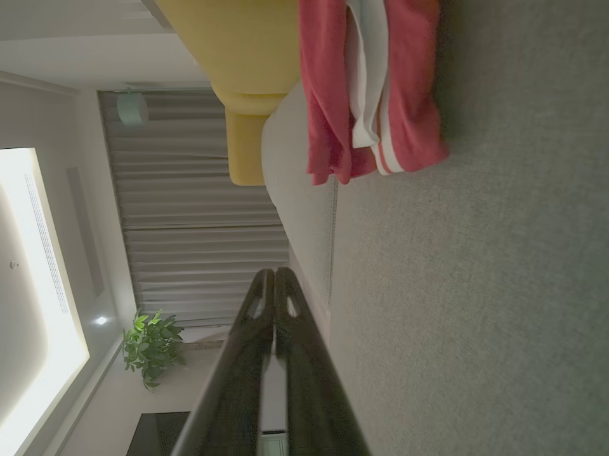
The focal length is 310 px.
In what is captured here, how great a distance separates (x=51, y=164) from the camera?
2.788 meters

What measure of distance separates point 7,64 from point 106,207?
1823 mm

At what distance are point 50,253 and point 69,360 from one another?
115.9cm

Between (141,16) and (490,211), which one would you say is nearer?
(490,211)

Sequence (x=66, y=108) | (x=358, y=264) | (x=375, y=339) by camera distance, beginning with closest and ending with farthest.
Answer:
(x=375, y=339)
(x=358, y=264)
(x=66, y=108)

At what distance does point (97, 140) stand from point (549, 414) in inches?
159.01

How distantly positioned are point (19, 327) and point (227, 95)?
101.78 inches

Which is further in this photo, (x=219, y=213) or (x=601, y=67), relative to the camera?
(x=219, y=213)

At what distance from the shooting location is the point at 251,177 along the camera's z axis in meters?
2.840

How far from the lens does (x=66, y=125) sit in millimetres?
3004

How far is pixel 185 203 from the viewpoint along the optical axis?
143.80 inches

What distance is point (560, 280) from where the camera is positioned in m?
0.124

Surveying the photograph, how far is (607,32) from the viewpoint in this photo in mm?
109

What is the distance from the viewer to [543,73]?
13.2 centimetres

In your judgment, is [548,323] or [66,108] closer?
[548,323]

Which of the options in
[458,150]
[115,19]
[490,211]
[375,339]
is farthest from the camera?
[115,19]

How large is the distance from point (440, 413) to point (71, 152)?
3989 mm

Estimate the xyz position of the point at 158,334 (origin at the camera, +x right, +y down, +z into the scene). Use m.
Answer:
(-1.598, 1.162, 3.200)

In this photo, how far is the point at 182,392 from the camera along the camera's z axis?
2.893 meters

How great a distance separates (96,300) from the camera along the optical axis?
11.632ft

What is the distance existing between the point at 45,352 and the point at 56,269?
2.582ft

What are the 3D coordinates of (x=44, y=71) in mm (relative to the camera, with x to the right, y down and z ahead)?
(-1906, -1167, 2153)

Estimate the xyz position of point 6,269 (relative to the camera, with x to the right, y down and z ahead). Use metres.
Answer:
(-2.380, 0.321, 2.201)
